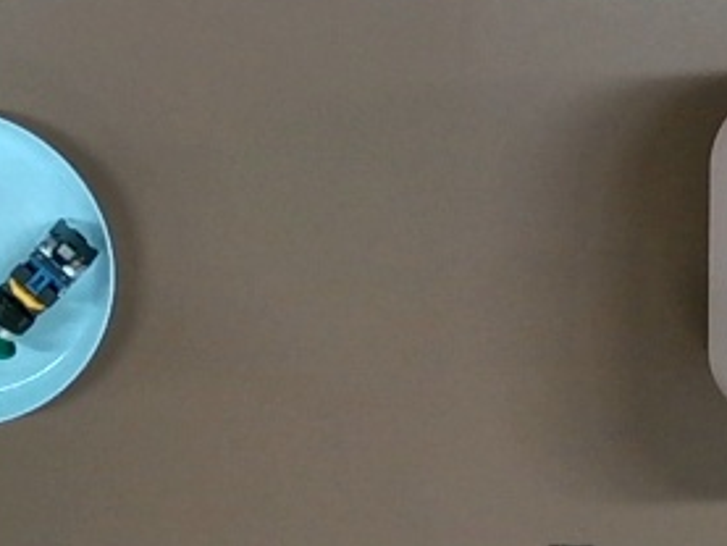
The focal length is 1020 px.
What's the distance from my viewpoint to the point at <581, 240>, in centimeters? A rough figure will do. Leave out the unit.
60
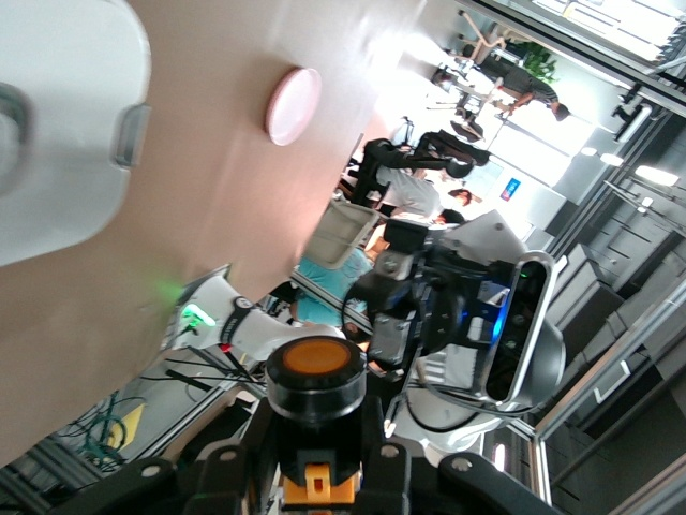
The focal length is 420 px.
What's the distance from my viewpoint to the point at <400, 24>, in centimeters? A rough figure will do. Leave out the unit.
133
